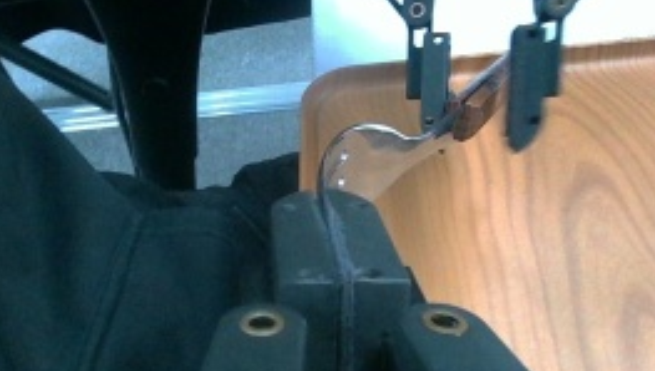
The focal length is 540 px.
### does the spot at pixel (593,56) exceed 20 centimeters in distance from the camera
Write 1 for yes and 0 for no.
1

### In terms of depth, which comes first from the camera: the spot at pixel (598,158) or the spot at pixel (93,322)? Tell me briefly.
The nearer one is the spot at pixel (93,322).

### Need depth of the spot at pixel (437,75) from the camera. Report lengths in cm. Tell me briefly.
The camera is 19.1 centimeters from the spot at pixel (437,75).

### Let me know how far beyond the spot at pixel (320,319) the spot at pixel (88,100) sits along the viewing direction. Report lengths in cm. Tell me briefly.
Estimated 166.8 centimeters.

